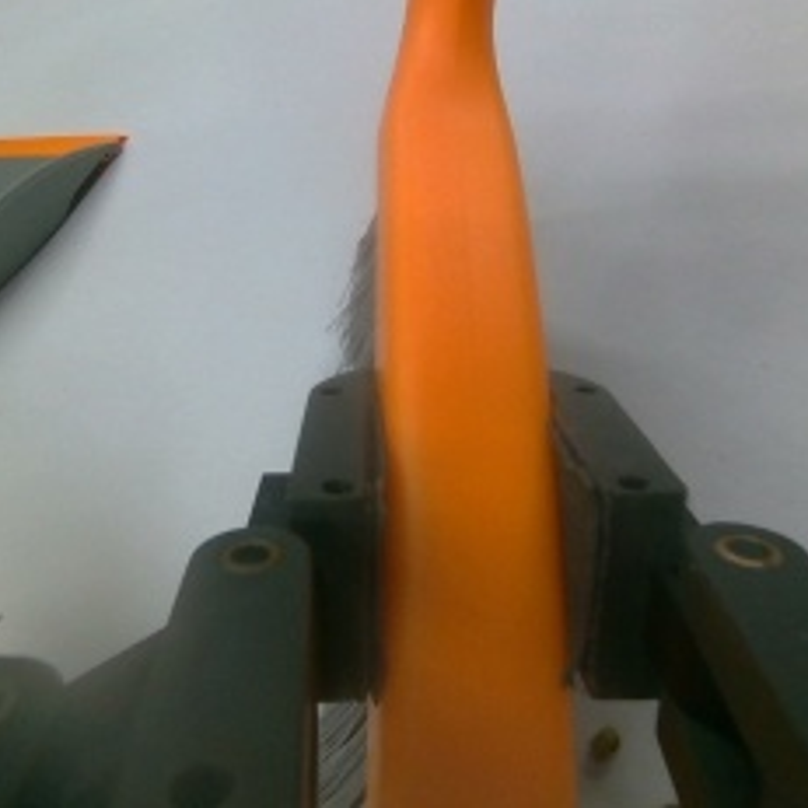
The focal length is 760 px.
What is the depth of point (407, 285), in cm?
8.9
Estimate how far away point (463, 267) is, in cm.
8.8
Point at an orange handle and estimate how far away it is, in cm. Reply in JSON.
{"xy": [470, 722], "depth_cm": 7.4}
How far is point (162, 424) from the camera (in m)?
0.200
